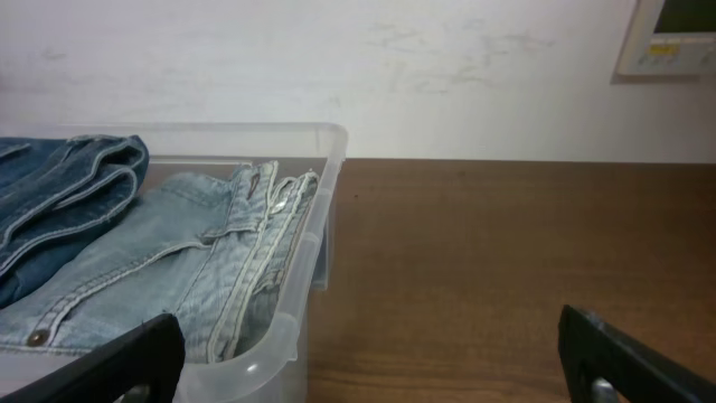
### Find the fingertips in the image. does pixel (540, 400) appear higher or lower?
Pixel (540, 400) is lower in the image.

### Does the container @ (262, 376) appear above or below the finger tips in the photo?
The container @ (262, 376) appears below the finger tips in the photo.

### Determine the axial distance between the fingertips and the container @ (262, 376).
1.7 centimetres from the fingertips.

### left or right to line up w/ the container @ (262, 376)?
Pretty sure it's left.

